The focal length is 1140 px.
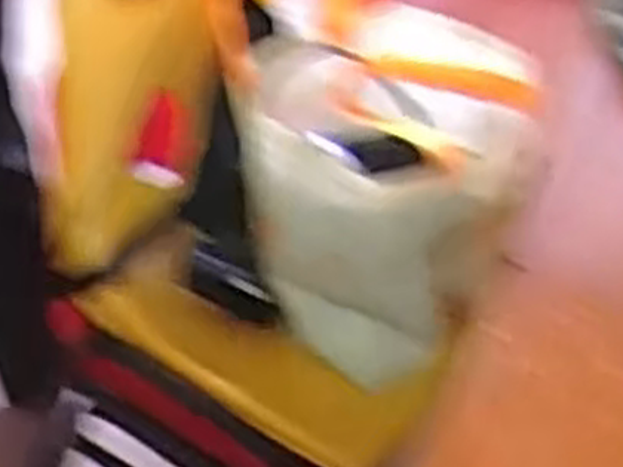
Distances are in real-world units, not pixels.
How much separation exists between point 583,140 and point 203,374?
1.201ft

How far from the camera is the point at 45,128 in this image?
1160 millimetres

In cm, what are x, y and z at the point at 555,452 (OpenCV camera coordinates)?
(15.0, 13.5, 71.3)

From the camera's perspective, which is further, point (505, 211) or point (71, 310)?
point (71, 310)

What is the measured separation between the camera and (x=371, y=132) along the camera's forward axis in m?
0.879

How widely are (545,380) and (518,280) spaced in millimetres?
103

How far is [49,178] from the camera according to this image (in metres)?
1.213

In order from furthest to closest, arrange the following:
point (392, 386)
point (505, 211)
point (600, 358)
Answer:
point (392, 386) → point (505, 211) → point (600, 358)

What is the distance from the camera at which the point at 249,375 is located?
0.965 m

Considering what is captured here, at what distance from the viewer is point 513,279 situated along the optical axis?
83.6 cm

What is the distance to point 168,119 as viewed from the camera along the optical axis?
108.9 centimetres

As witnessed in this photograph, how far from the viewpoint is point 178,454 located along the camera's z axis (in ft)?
3.299

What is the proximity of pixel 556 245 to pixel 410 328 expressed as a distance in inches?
5.68

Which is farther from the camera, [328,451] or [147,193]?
[147,193]

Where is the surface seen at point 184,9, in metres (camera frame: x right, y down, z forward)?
(-0.111, -0.197, 0.999)

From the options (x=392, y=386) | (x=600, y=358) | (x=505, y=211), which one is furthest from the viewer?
(x=392, y=386)

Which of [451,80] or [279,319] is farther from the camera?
[279,319]

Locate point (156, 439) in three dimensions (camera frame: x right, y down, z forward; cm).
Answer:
(-13.7, 18.2, 100.6)

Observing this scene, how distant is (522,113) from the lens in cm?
89.8

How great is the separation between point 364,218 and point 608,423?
24.2cm

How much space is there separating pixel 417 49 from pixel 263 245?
214 mm

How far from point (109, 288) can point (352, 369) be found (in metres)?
0.216

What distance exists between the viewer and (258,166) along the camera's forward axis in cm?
88.3
